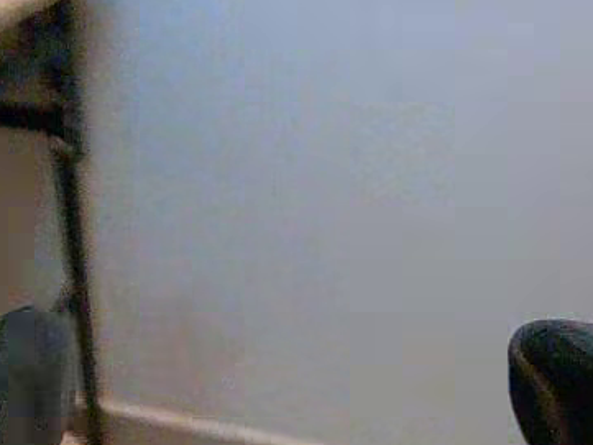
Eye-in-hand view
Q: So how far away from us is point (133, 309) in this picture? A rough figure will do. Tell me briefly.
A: The camera is separated from point (133, 309) by 804 mm.
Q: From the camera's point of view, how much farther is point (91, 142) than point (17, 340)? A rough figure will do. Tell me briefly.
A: Relative to point (17, 340), point (91, 142) is further back by 605 mm.
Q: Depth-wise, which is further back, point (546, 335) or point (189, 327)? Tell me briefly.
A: Of point (546, 335) and point (189, 327), the more distant from the viewpoint is point (189, 327).
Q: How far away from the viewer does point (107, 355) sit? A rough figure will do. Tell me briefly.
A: Point (107, 355) sits 855 mm from the camera.
